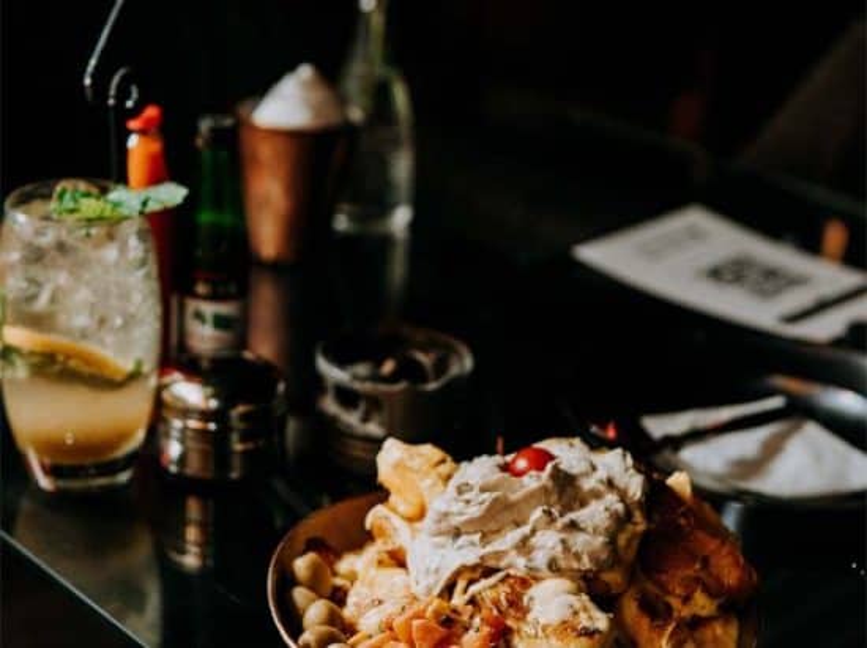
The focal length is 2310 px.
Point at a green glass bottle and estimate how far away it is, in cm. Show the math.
Position in the image: (218, 248)
Endpoints: (215, 355), (221, 115)
Apparent size = √((221 - 215)² + (355 - 115)²) = 240 px
Physical size ≈ 12.8 cm
Depth = focal length · physical size / apparent size = 2310 · 12.8 / 240 = 123.2 cm
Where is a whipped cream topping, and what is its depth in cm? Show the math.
Position in the image: (530, 517)
Endpoints: (407, 552), (643, 486)
Apparent size = √((643 - 407)² + (552 - 486)²) = 245 px
Physical size ≈ 10.7 cm
Depth = focal length · physical size / apparent size = 2310 · 10.7 / 245 = 100.9 cm
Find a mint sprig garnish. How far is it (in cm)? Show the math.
Position in the image: (115, 201)
Endpoints: (51, 205), (185, 197)
Apparent size = √((185 - 51)² + (205 - 197)²) = 134 px
Physical size ≈ 6.5 cm
Depth = focal length · physical size / apparent size = 2310 · 6.5 / 134 = 112.1 cm
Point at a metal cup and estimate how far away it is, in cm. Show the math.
Position in the image: (287, 186)
Endpoints: (257, 100), (289, 262)
Apparent size = √((289 - 257)² + (262 - 100)²) = 165 px
Physical size ≈ 10.0 cm
Depth = focal length · physical size / apparent size = 2310 · 10.0 / 165 = 140.0 cm
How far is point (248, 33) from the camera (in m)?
1.472
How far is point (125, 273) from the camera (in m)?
1.149
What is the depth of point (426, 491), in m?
1.042
